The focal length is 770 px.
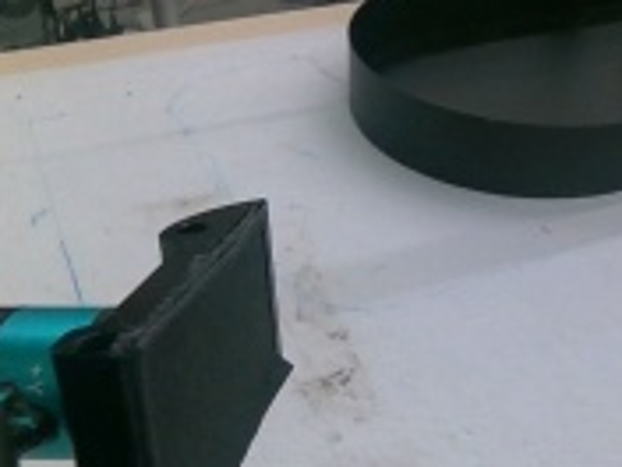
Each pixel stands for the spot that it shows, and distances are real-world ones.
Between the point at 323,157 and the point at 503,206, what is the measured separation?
0.07 m

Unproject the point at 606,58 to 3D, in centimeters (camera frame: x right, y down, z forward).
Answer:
(14.7, -8.8, 36.5)

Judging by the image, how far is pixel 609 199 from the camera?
0.27 meters

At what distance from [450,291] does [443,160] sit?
0.06 m

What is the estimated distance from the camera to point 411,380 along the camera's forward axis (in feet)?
0.69

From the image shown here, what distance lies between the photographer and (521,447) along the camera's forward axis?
0.614ft

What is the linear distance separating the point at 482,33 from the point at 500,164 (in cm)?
13.8

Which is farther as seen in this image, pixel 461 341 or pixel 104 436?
pixel 461 341

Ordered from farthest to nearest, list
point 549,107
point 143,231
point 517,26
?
point 517,26 > point 549,107 > point 143,231

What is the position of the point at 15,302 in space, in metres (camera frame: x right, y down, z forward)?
(-0.084, 0.020, 0.248)

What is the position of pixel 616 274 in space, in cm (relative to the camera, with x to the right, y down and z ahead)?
(9.9, 1.3, 23.7)

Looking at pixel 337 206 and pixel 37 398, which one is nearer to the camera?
pixel 37 398

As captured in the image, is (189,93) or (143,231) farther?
(189,93)

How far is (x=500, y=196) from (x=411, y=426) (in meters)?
0.11

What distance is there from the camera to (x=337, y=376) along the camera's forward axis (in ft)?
0.70

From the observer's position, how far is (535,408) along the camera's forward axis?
0.20m

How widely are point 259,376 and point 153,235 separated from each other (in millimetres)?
172

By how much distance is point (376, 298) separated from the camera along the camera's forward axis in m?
0.24

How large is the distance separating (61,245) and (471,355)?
0.14 meters

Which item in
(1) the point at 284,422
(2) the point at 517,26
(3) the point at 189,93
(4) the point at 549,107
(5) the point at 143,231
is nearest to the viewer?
(1) the point at 284,422

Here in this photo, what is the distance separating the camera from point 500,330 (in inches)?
8.69

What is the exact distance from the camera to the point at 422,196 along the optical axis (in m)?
0.28

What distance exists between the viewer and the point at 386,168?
0.975ft
